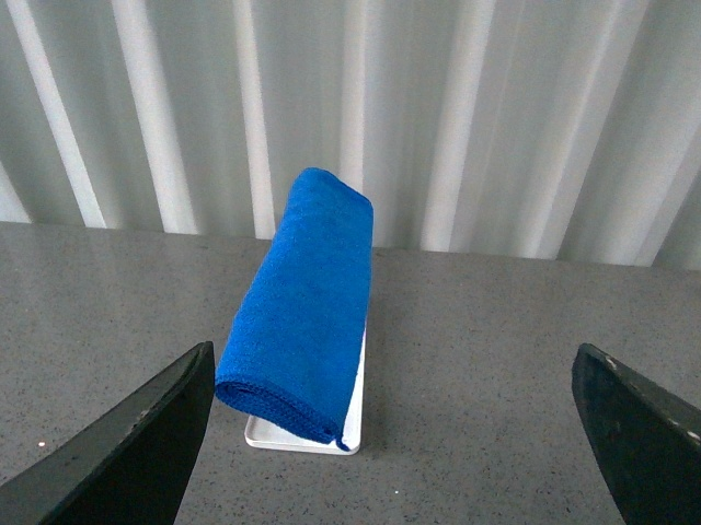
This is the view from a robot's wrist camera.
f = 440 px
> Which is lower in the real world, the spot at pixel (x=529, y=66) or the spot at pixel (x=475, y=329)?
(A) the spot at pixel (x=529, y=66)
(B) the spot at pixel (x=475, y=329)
B
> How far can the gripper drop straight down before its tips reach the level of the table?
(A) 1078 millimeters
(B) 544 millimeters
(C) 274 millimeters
C
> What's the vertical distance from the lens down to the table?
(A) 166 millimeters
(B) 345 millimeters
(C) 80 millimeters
B
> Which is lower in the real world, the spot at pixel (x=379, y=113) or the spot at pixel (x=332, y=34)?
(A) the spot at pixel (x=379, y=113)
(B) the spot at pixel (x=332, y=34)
A
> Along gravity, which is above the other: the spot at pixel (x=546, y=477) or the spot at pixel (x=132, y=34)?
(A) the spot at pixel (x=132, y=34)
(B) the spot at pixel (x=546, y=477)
A
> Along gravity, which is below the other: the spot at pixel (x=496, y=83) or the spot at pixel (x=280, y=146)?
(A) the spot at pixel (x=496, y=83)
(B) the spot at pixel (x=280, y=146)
B
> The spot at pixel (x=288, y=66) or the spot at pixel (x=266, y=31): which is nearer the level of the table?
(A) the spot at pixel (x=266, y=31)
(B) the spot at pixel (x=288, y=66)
B
